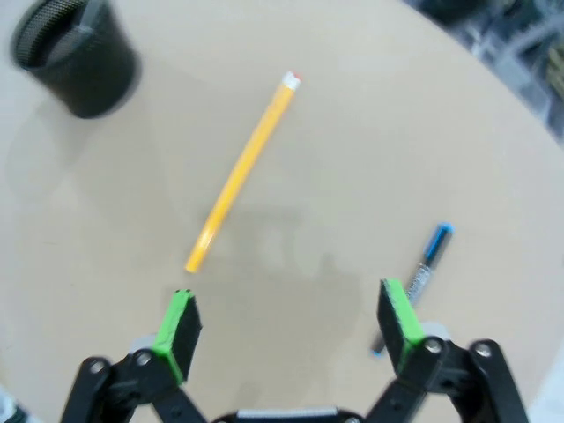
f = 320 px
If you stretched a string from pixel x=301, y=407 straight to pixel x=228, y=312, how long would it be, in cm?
About 10.7 cm, straight-line.
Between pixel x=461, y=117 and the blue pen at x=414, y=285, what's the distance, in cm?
The distance is about 17.9 cm.
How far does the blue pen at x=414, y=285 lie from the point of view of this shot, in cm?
I'd estimate 25.8 cm.
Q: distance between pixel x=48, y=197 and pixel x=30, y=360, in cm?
approx 15.5 cm
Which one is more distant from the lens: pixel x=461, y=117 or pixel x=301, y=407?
It's pixel x=461, y=117.
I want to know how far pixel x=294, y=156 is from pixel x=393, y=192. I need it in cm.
I get 9.1 cm.
